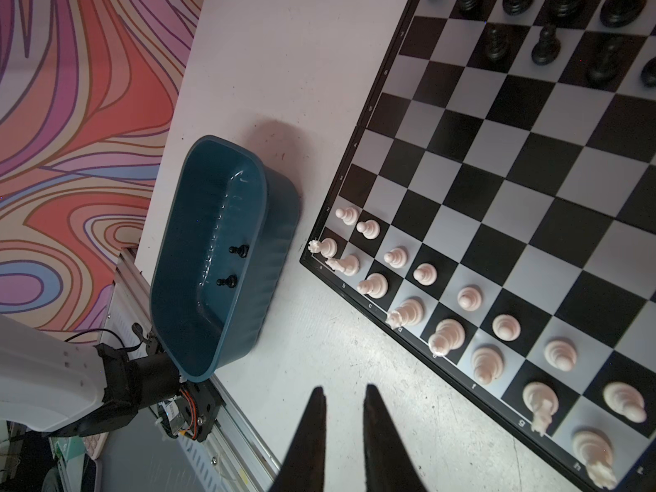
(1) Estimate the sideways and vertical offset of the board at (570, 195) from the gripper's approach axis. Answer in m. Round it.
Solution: To line the gripper up with the board at (570, 195) in its own frame, it should move 0.15 meters right and 0.03 meters up.
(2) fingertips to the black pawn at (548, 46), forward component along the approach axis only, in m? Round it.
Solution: 0.15 meters or so.
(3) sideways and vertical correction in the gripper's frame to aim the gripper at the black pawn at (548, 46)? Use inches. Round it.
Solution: It's 5 inches right and 4 inches up in the gripper's frame.
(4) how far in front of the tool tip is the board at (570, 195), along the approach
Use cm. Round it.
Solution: 11 centimeters.
